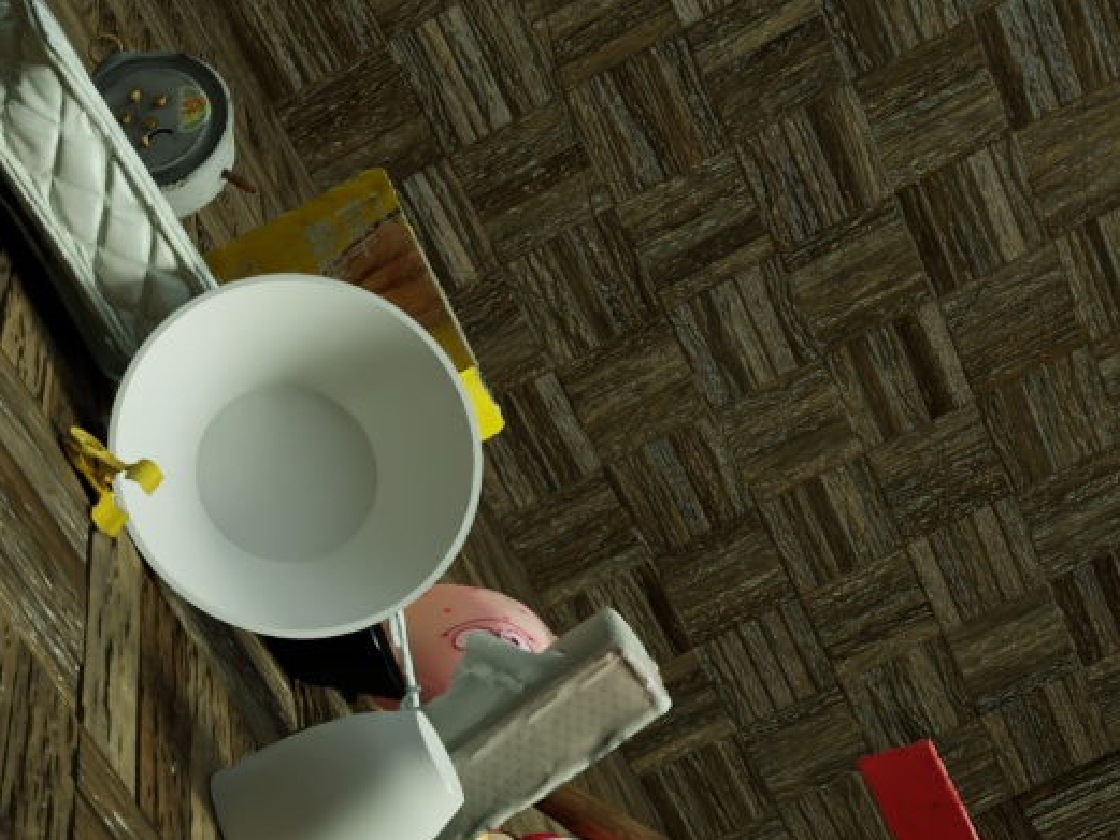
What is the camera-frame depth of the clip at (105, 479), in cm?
86.1
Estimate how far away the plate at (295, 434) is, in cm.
92.9
